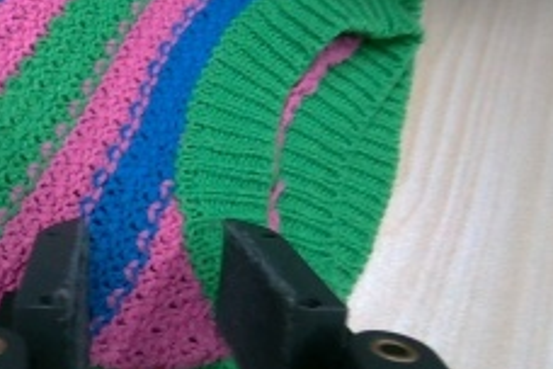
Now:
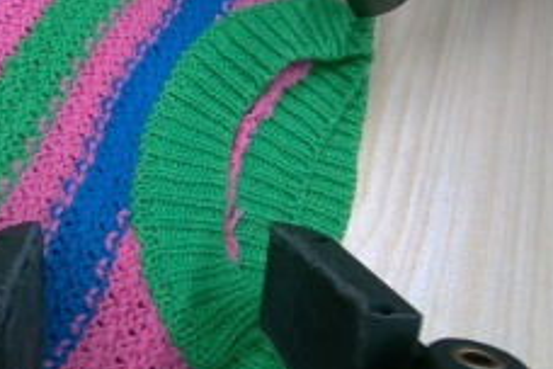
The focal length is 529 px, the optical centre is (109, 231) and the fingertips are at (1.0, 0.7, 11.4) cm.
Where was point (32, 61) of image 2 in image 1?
[78, 23]
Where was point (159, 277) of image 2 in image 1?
[201, 251]
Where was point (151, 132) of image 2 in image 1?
[198, 99]
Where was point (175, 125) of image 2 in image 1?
[223, 92]
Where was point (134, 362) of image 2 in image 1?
[173, 332]
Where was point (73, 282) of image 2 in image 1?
[114, 255]
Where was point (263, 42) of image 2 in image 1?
[313, 12]
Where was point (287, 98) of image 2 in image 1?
[331, 76]
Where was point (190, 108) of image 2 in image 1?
[239, 75]
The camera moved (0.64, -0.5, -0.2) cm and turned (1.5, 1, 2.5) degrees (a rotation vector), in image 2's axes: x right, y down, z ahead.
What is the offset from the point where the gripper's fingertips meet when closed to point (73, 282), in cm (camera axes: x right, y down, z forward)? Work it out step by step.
Match in image 1: (114, 255)
Lens distortion: small
With the camera's turn undone = (114, 255) rotated by (-1.5, -1, -2.5) degrees = (106, 269)
Disparity in x = 106 − 73 = 33 px
Pixels from centre = 106 − 109 = -3 px
Depth = (focal length × move right − pixels from centre × move ahead) ÷ disparity = (529 × 0.64 − (-3) × (-0.2)) ÷ 33 = (338.56 − 0.6) ÷ 33 = 337.96 ÷ 33 = 10.2 cm
Right of the camera = (x − centre x) × depth ÷ focal length = (73 − 109) × 10.2 ÷ 529 = -0.7 cm
Down from the camera = (y − centre y) × depth ÷ focal length = (282 − 231) × 10.2 ÷ 529 = 1.0 cm
Offset = (right, down, depth) − fingertips = (-0.7, 1.0, 10.2) − (1.0, 0.7, 11.4) = (-1.7, 0.3, -1.2) cm
Between the fingers? yes
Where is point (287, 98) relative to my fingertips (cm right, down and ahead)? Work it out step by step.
Match in image 1: (331, 76)
Lens distortion: small
With the camera's turn undone = (331, 76) rotated by (-1.5, -1, -2.5) degrees = (312, 83)
Disparity in x = 312 − 287 = 25 px
Pixels from centre = 312 − 109 = 203 px
Depth = (focal length × move right − pixels from centre × move ahead) ÷ disparity = (529 × 0.64 − 203 × (-0.2)) ÷ 25 = (338.56 − (-40.6)) ÷ 25 = 379.16 ÷ 25 = 15.2 cm
Right of the camera = (x − centre x) × depth ÷ focal length = (287 − 109) × 15.2 ÷ 529 = 5.1 cm
Down from the camera = (y − centre y) × depth ÷ focal length = (98 − 231) × 15.2 ÷ 529 = -3.8 cm
Offset = (right, down, depth) − fingertips = (5.1, -3.8, 15.2) − (1.0, 0.7, 11.4) = (4.1, -4.5, 3.8) cm
Between the fingers? no
